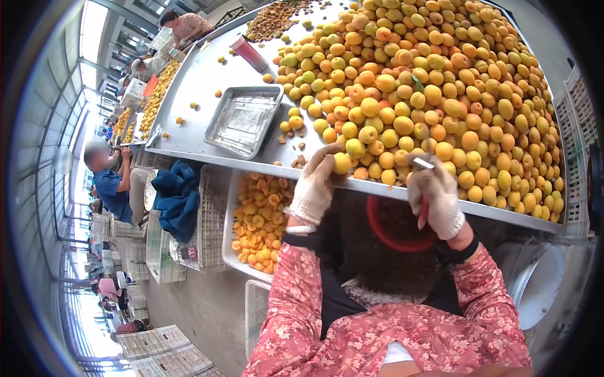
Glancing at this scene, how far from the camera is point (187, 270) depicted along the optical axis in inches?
47.17

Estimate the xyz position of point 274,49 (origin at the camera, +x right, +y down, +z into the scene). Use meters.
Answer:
(-0.156, -0.616, 0.680)

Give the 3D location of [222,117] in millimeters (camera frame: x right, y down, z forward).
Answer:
(-360, -294, 706)

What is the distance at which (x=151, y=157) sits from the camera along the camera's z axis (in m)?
1.50

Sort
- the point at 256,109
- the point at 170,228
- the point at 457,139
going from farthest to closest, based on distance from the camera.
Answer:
the point at 170,228 > the point at 256,109 > the point at 457,139

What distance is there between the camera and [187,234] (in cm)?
73.7

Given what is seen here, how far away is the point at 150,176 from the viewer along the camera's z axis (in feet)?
3.52

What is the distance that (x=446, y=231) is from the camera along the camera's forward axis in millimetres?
235

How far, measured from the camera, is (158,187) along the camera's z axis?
2.297 feet

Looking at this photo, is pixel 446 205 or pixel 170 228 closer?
pixel 446 205

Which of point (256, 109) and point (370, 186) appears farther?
point (256, 109)

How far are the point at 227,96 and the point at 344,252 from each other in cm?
82.4

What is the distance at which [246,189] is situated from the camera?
32.60 inches

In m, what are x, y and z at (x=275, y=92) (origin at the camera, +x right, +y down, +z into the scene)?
(-0.112, -0.312, 0.566)

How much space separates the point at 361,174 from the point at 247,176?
550 millimetres

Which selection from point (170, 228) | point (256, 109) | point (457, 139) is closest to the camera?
point (457, 139)

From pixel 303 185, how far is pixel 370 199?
30.1 centimetres

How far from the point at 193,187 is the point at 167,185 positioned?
0.440 feet

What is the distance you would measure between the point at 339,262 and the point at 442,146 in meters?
0.63

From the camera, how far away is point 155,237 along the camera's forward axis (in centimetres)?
120.9

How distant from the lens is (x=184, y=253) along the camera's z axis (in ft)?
2.39

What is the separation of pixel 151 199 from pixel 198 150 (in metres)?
0.82

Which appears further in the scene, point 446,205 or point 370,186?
point 370,186
